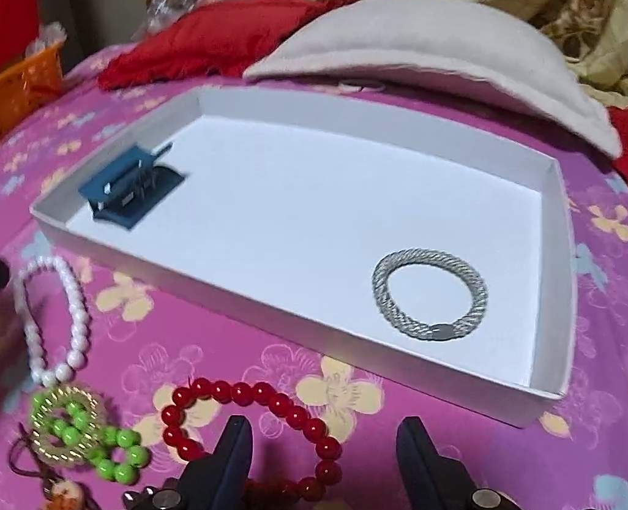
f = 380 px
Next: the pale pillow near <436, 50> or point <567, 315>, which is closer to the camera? The nearer one is point <567, 315>.
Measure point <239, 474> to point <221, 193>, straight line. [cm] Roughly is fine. Looks like 20 cm.
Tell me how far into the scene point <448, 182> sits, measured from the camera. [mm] It's 262 mm away.
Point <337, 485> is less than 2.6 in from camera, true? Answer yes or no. No.
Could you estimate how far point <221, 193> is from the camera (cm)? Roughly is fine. Somewhere near 26 cm.
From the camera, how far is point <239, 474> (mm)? Looks like 90 mm.
